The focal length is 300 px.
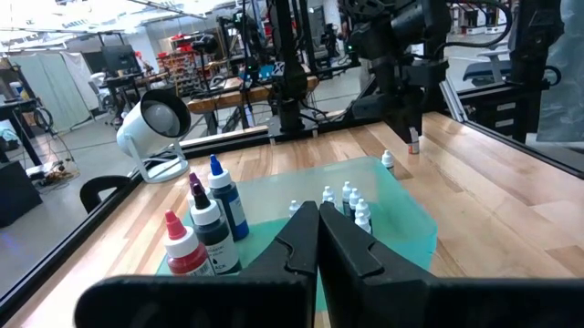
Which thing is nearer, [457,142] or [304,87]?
[457,142]

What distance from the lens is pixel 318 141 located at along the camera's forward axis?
73.0 centimetres

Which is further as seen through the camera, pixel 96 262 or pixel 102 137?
pixel 102 137

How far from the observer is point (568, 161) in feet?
1.427

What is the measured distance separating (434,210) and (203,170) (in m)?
0.507

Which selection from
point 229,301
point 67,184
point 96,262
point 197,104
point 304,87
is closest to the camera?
point 229,301

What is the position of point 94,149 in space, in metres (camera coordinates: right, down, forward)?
(-2.693, -0.232, 3.944)

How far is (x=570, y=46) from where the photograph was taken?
1590mm

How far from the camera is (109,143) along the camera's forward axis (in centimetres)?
395.0

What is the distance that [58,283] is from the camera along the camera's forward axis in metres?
0.398

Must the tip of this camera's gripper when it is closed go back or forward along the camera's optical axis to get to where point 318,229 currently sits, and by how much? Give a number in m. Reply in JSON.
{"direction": "back", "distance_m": 0.024}

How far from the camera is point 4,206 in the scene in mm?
2518

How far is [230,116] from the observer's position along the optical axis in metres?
2.181

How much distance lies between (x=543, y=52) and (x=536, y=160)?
0.492 meters

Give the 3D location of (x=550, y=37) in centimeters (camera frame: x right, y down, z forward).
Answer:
(64.2, -32.4, 73.2)

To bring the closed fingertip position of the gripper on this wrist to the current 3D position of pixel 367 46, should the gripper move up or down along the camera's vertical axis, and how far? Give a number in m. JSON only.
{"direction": "up", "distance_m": 0.213}

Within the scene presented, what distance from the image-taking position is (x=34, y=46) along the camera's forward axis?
371.5cm

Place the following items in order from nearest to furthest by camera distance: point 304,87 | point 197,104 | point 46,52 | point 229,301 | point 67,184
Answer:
1. point 229,301
2. point 304,87
3. point 197,104
4. point 67,184
5. point 46,52

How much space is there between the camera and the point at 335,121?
783mm

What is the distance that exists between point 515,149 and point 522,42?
44.8 centimetres

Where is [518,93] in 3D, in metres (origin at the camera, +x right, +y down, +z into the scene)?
(0.598, -0.197, 0.779)

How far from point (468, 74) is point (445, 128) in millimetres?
2689

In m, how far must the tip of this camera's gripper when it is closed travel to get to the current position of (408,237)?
0.248

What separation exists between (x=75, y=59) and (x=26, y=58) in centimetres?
49.2

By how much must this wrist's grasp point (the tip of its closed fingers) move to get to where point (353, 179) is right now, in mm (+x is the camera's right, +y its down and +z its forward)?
(73, -2, 308)

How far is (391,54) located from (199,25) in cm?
433.6
